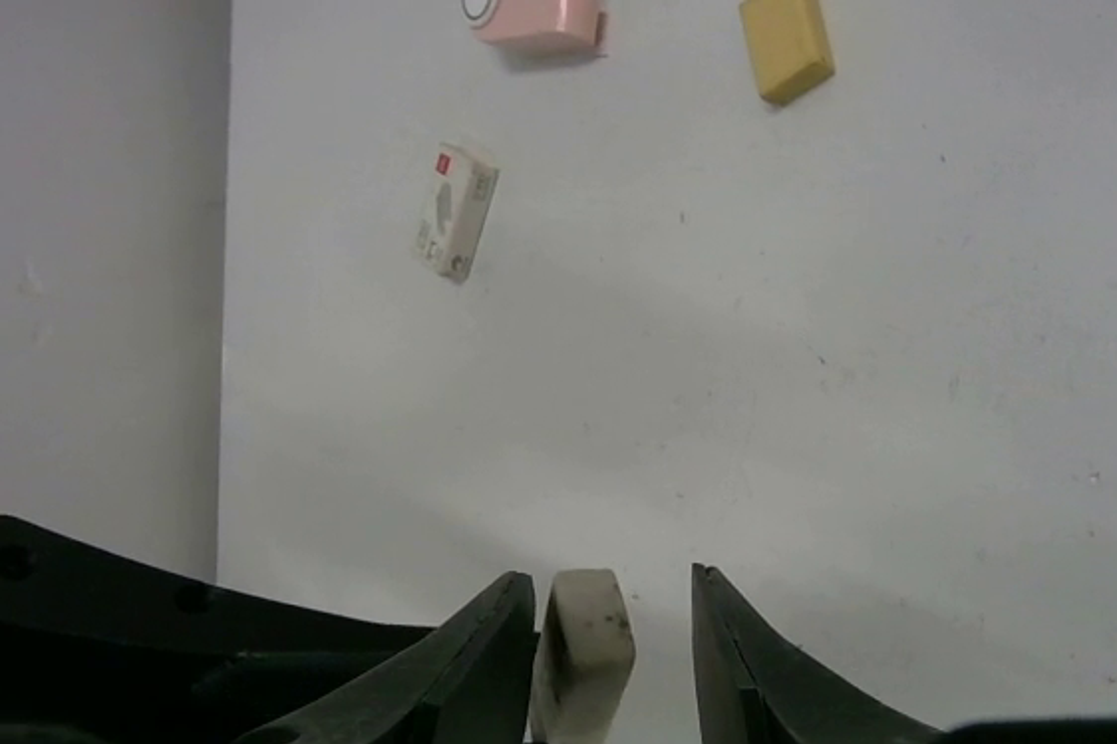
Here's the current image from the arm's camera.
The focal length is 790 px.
The distance from the camera to the pink stapler at pixel 527,38 is 12.1 in.
In camera coordinates, the white eraser at pixel 466,180 has a depth of 13.9 in.
